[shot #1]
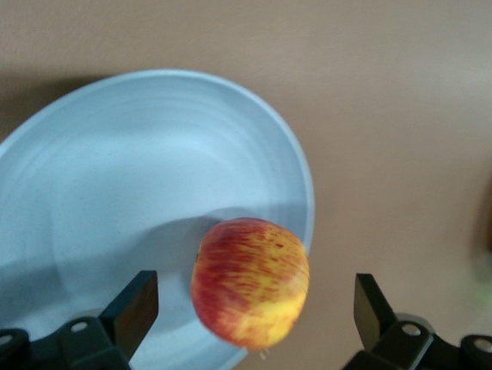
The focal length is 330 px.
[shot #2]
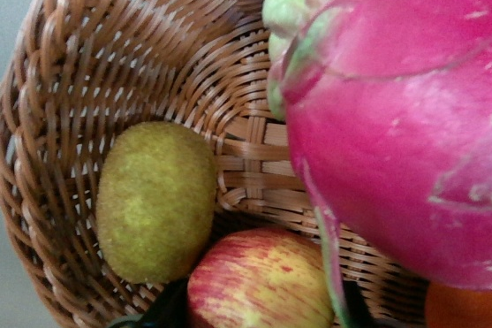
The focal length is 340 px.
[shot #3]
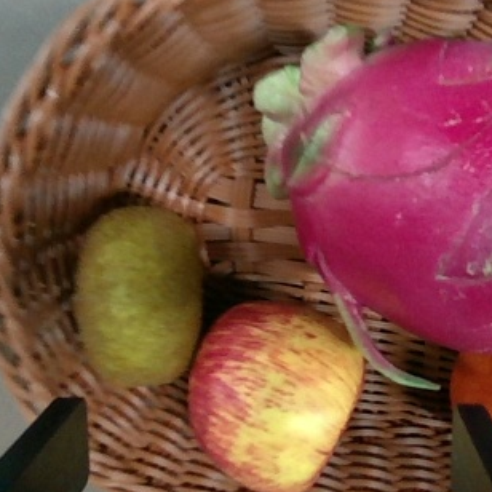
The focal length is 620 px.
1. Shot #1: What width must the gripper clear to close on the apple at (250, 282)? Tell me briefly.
About 6.6 centimeters.
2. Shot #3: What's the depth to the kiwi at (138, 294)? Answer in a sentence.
That's 21.1 centimeters.
